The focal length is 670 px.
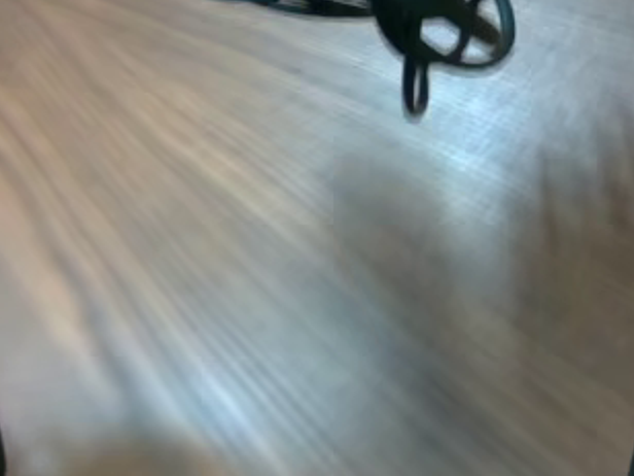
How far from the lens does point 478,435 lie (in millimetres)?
227

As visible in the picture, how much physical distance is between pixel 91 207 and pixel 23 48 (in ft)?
0.579

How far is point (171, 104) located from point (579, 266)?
9.29 inches

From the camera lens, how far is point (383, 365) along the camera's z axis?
0.253m

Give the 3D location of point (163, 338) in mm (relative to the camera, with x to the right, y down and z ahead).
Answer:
(-73, 48, 324)

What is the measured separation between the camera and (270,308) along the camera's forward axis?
0.291 meters

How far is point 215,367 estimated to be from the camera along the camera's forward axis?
11.81 inches

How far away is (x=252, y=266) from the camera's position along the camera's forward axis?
30.3 centimetres

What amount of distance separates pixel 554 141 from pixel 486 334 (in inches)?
2.87

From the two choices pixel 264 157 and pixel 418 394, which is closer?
pixel 418 394

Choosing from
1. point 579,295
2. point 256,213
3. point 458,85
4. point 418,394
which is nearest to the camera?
point 579,295

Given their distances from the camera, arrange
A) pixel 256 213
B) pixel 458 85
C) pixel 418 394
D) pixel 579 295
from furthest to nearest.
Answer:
pixel 256 213 → pixel 458 85 → pixel 418 394 → pixel 579 295

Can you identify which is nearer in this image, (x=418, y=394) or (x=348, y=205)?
(x=418, y=394)

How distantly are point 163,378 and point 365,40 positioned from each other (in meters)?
0.182

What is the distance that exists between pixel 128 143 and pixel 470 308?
227 millimetres

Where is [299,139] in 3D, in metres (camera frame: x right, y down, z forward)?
(-0.008, -0.046, 0.306)

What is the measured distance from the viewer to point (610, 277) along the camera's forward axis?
21.5 cm

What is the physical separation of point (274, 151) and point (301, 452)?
0.133m

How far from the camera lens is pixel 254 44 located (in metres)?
0.340

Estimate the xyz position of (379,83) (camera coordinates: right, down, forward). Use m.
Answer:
(0.027, -0.067, 0.287)

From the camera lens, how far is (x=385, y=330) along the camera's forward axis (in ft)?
0.841

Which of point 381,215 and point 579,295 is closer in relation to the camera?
point 579,295

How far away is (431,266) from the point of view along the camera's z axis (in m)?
0.252
